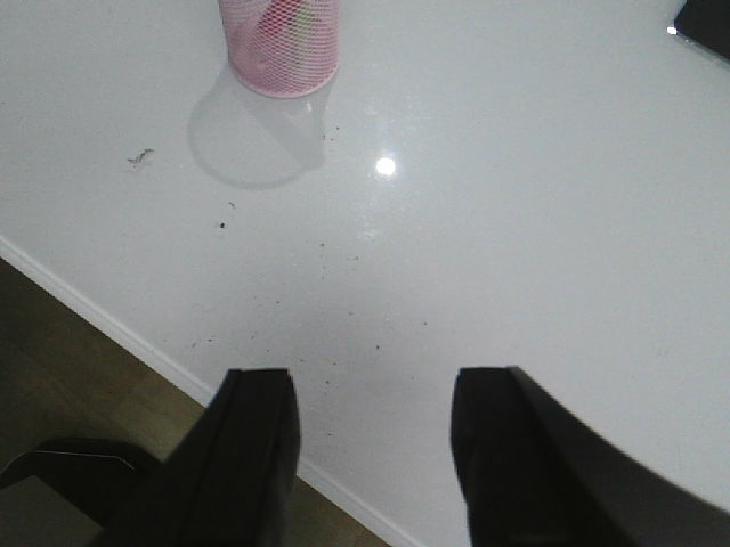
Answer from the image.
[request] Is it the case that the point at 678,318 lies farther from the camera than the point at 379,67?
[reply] no
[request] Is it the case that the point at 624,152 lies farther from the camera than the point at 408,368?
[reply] yes
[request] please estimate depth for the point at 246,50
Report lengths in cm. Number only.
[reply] 37.8
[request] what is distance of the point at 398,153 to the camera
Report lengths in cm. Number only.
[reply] 39.6
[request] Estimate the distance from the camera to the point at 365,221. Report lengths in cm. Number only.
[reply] 37.4
